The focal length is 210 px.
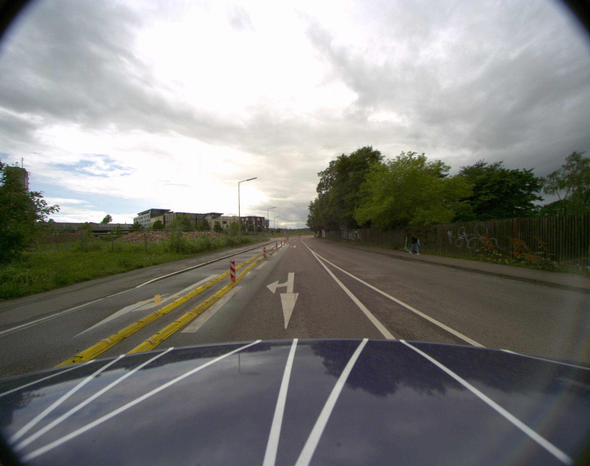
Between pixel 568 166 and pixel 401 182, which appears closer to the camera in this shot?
pixel 401 182

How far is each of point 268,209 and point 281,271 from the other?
47.8m

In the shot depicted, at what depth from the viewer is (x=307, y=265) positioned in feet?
34.8

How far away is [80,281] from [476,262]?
1693 centimetres

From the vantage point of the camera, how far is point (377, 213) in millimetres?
15780

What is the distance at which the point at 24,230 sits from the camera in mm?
10010

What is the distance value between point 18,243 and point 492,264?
2242 centimetres

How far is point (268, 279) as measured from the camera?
7.75 metres

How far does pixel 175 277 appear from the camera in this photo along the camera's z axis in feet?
27.7

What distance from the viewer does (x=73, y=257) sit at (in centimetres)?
1450

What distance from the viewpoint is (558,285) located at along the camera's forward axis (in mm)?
6302

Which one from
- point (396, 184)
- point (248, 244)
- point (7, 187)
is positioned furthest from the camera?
point (248, 244)

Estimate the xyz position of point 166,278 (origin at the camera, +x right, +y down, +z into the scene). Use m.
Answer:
(-5.03, 1.69, 8.03)

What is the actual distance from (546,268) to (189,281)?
516 inches

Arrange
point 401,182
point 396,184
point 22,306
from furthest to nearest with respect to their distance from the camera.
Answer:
point 396,184, point 401,182, point 22,306

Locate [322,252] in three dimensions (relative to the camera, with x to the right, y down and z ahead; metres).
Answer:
(2.28, 1.53, 18.22)

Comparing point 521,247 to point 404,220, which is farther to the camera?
point 404,220

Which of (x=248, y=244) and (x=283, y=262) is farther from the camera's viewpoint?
(x=248, y=244)

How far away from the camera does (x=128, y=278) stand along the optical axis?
808 cm

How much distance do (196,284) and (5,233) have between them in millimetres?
11652

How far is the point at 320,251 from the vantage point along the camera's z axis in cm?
1995

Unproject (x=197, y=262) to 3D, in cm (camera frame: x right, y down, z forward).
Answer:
(-599, 165, 1265)

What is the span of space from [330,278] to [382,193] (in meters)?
12.0
